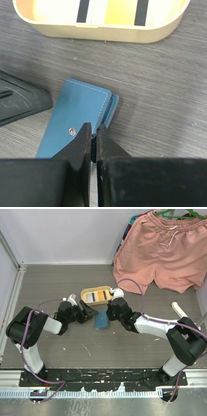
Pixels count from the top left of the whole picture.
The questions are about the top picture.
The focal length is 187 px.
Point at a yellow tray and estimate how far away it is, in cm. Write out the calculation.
Pixel: (102, 31)
Edges: (26, 21), (180, 21)
Span in the image = 180 - 26 = 154 px
Actual span ≈ 16.0 cm
Depth = focal length · actual span / span in the image = 187 · 16.0 / 154 = 19.4 cm
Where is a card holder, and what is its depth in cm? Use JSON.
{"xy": [78, 105], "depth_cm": 19.7}
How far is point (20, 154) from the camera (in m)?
0.24
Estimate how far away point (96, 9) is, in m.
0.23
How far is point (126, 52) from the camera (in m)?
0.22
